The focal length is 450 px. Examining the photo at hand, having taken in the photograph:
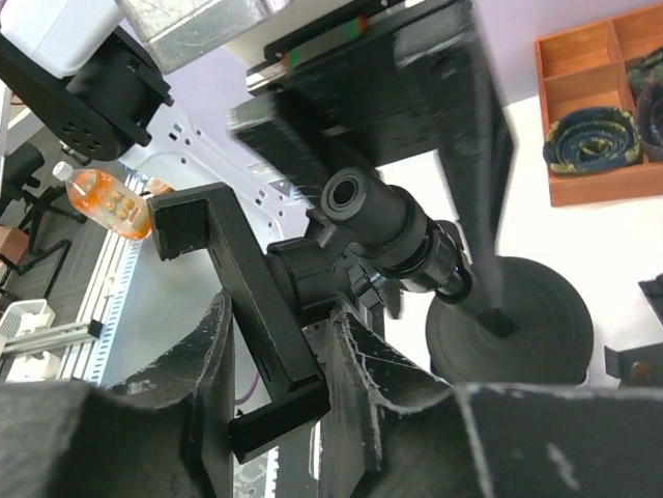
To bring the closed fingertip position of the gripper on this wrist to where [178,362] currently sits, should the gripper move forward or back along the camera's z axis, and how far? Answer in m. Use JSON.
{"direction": "back", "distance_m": 0.064}

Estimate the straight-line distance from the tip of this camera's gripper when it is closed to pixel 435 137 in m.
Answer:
0.078

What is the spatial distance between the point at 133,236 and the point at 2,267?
7.641 ft

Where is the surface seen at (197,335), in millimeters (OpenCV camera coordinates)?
(-31, 20, 101)

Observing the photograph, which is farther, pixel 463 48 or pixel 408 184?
pixel 408 184

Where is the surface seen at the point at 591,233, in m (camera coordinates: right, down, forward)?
(0.285, -0.017, 0.522)

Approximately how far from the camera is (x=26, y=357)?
82.2cm

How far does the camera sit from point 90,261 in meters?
2.291

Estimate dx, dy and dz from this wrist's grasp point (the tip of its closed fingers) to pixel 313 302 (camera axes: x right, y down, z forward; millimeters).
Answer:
(10, -1, -10)

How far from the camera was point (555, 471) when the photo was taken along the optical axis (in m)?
0.032

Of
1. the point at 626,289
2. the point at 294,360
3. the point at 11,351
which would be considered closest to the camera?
the point at 294,360

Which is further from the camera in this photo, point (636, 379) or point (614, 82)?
point (614, 82)

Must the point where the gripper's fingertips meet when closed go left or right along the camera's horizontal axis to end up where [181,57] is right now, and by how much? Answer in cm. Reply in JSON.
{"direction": "left", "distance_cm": 2.3}

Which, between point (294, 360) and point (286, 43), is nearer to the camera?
point (294, 360)

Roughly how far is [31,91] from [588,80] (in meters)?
0.617

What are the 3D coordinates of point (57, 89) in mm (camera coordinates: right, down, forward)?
(-203, -118, 312)

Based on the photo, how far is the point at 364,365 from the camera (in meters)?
0.086

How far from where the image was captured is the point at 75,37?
28.6cm

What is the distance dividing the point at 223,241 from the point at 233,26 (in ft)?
0.199

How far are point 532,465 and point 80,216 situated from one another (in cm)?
301.8

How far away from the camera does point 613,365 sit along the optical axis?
1.343 ft

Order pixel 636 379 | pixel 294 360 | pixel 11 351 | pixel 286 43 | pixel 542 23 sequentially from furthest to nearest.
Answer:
pixel 11 351 → pixel 542 23 → pixel 636 379 → pixel 286 43 → pixel 294 360

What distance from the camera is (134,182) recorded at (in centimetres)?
85.7

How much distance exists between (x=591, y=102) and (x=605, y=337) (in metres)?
0.313

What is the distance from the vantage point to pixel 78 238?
2483mm

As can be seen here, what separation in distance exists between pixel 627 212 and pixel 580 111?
0.125 metres

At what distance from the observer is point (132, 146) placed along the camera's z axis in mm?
368
